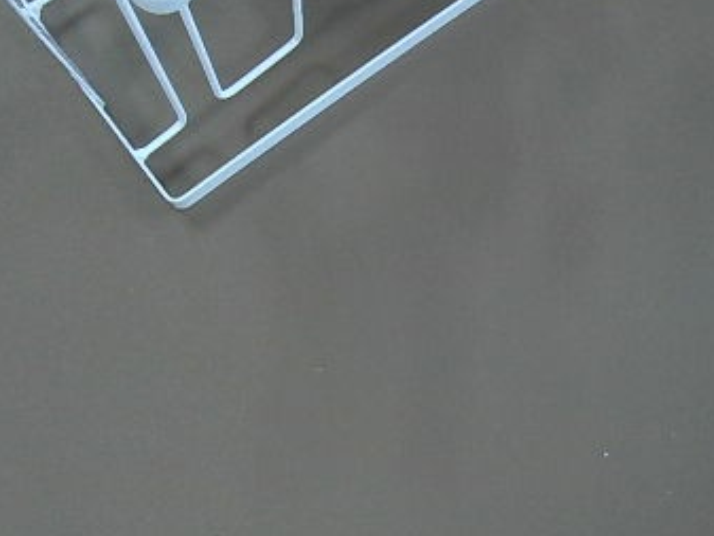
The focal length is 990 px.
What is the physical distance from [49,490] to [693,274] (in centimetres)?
28.9

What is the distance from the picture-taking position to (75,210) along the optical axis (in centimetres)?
43.3

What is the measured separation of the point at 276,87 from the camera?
1.458ft

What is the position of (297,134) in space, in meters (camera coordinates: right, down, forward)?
(-0.026, -0.058, 0.439)

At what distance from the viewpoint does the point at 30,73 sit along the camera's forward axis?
44.4 centimetres

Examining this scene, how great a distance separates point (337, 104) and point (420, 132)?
0.126 feet

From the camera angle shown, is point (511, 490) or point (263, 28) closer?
point (511, 490)

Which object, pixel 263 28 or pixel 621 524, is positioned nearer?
pixel 621 524

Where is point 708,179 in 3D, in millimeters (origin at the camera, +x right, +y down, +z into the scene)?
(157, -40, 433)

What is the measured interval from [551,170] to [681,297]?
80 millimetres

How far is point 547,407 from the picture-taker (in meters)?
0.417

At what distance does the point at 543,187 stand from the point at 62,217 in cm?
20.8

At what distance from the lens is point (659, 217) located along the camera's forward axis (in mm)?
430

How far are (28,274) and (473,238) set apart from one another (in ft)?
0.624

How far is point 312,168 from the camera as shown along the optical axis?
1.428ft

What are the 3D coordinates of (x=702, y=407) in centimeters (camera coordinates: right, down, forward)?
(14.9, 6.0, 41.6)

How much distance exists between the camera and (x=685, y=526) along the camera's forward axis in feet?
1.340

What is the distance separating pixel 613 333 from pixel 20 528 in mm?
262

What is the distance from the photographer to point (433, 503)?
1.348 feet

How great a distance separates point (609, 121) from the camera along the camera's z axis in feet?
1.436
